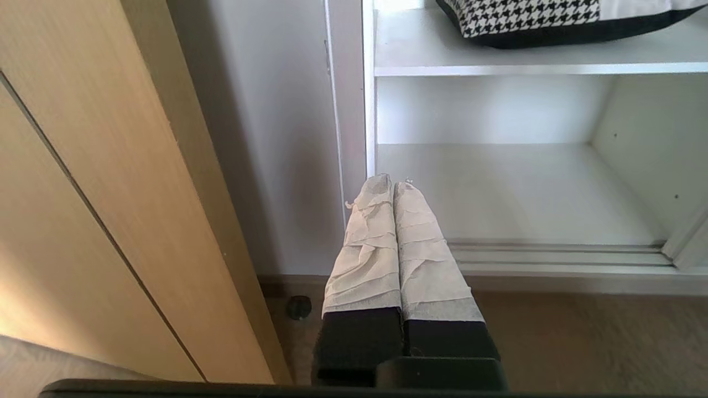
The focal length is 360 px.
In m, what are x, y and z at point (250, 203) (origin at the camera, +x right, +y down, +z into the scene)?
(-0.220, 0.000, 0.746)

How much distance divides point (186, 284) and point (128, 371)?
49.2 cm

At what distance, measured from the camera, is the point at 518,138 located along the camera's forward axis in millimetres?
1258

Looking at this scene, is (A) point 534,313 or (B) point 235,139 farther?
(A) point 534,313

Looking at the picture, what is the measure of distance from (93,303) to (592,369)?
0.97m

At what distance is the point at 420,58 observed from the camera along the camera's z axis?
2.335ft

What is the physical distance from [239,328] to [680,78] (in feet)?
3.63

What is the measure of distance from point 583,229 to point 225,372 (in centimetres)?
93.7

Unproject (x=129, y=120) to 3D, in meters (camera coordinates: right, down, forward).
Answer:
(-0.190, -0.069, 0.296)

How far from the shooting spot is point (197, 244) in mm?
387

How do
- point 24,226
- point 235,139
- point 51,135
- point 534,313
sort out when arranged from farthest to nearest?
point 534,313, point 235,139, point 24,226, point 51,135

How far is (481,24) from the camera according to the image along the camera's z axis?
0.65 m

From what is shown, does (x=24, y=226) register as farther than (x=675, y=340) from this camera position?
No

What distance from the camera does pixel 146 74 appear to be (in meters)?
0.26

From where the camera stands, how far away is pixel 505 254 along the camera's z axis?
0.92 metres

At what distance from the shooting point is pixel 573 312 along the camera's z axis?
34.03 inches

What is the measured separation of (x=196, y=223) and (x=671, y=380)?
971 mm

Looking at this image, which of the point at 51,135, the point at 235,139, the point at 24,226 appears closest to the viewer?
the point at 51,135

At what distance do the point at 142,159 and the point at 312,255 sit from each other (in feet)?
1.85

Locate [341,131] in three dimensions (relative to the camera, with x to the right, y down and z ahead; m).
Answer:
(-0.027, -0.128, 0.635)

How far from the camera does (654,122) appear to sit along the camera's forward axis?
3.094 ft

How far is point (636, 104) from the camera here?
3.310 feet

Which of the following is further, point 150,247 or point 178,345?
point 178,345
